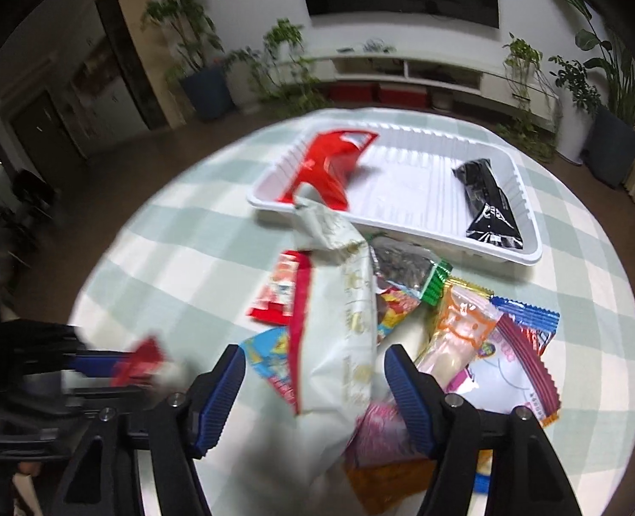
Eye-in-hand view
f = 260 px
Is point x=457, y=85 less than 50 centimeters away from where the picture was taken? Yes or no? No
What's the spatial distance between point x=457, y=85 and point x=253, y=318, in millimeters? Roughly 1805 millimeters.
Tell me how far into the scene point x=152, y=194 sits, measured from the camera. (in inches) It's 55.9 inches away.
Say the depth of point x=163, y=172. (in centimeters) Approximately 156.7 centimeters.
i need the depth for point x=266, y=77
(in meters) I'd estimate 1.576 meters.
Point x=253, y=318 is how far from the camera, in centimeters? That's 18.4 centimeters.
